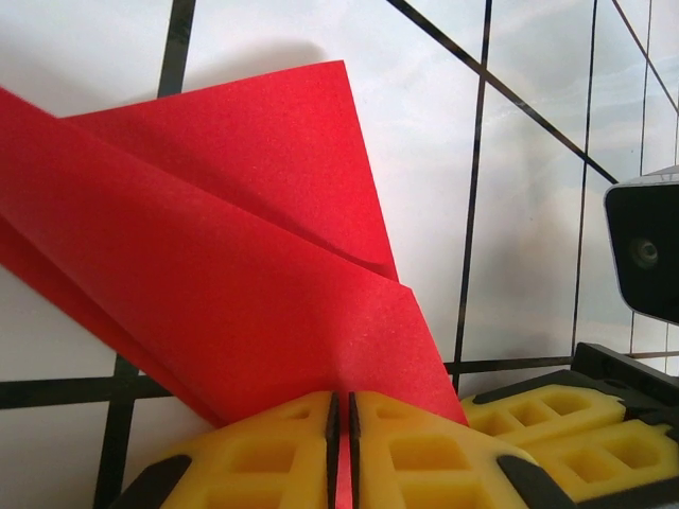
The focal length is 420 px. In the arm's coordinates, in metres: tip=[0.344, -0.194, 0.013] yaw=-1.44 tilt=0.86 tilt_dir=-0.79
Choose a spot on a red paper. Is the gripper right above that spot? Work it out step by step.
Red paper: at (233, 255)
Spot straight below the gripper: (325, 402)
Gap right in the image ~ -0.027 m
Gap up in the image ~ 0.034 m
Image right, in the arm's axes = (cos(yaw), sin(yaw)) = (cos(-1.44), sin(-1.44)) = (0.130, -0.991)
Image up, in the arm's axes = (-sin(yaw), cos(yaw)) = (0.991, 0.130)
Move = gap right * image right + gap up * image up = -0.027 * (0.130, -0.991) + 0.034 * (0.991, 0.130) = (0.030, 0.031) m
New position = tip + move = (0.344, -0.194) + (0.030, 0.031) = (0.374, -0.163) m
Length of the move = sqrt(0.030**2 + 0.031**2) = 0.043 m
Lined up (within 0.02 m)? 0.043 >= 0.02, so no
